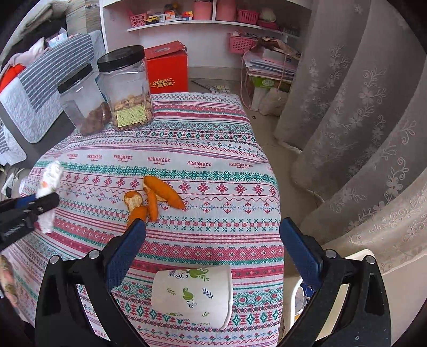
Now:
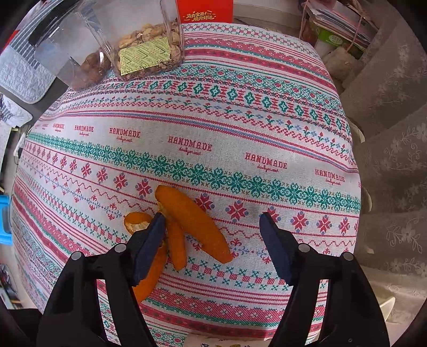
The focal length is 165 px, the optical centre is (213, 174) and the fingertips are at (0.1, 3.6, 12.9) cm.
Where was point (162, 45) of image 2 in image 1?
[141, 110]
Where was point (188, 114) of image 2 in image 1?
[157, 145]
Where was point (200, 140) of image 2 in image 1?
[163, 157]
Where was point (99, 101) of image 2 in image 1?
[105, 141]
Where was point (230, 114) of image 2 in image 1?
[177, 143]
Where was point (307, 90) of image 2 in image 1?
[224, 125]
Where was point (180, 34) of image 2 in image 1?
[151, 103]
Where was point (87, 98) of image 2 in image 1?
[95, 139]
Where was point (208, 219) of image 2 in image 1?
[170, 189]
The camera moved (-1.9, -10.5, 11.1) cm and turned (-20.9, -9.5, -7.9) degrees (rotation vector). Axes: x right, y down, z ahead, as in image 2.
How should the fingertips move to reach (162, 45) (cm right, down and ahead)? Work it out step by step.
Same point in image 1: (141, 110)
Lens distortion: too large to triangulate
Depth ≈ 14.1 cm
Right of the camera ≈ -6.0 cm
Down from the camera ≈ -15.1 cm
Offset = (right, down, depth) - fingertips = (-6.0, -15.1, 14.1) - (0.1, 3.6, 12.9) = (-6.1, -18.7, 1.2) cm
If I closed now, would that point be between the fingertips? no
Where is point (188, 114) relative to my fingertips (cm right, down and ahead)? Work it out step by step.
Same point in image 1: (157, 145)
Lens distortion: small
With the camera's turn undone = (157, 145) rotated by (20.9, 9.5, 7.9) degrees = (190, 72)
Disparity in y = 72 - 114 = -42 px
Pixels from centre = 72 - 174 = -102 px
Depth = (focal length * move down - pixels from centre * move ahead) / disparity = (165 * (-10.5) - (-102) * 11.1) / (-42) = (-1732.5 - (-1132.2)) / (-42) = -600.3 / (-42) = 14.3 cm
Right of the camera ≈ -2.4 cm
Down from the camera ≈ -5.5 cm
Offset = (right, down, depth) - fingertips = (-2.4, -5.5, 14.3) - (0.1, 3.6, 12.9) = (-2.5, -9.1, 1.4) cm
If I closed now, would that point be between the fingertips? no
